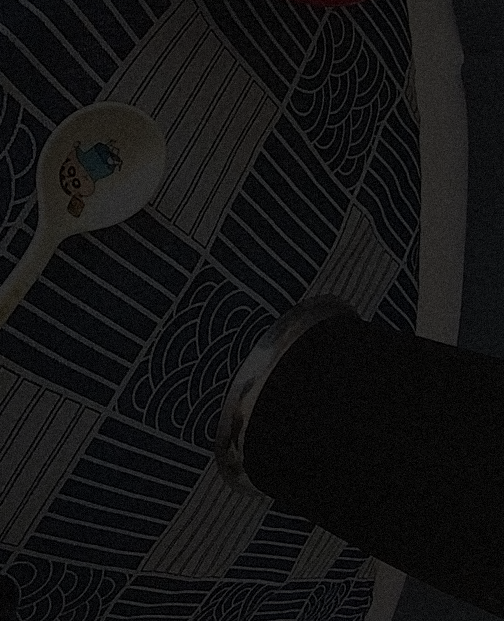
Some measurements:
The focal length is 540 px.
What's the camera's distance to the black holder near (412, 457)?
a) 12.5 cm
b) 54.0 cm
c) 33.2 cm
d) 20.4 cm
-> d
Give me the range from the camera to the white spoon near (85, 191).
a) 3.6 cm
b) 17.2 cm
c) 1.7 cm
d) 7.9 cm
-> b
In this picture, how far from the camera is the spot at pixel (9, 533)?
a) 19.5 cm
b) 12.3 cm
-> a
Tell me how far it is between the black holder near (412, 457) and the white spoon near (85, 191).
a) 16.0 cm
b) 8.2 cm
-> a
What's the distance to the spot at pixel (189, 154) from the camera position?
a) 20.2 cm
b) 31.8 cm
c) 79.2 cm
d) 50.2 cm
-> a
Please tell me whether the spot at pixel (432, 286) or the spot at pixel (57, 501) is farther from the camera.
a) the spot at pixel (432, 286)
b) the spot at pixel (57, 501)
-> a
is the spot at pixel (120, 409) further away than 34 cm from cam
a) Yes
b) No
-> b
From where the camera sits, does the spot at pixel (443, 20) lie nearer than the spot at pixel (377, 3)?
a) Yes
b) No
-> b
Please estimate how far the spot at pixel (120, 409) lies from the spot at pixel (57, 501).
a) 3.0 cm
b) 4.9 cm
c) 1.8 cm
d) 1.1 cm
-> b
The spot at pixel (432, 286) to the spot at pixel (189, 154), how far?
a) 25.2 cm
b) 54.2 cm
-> a
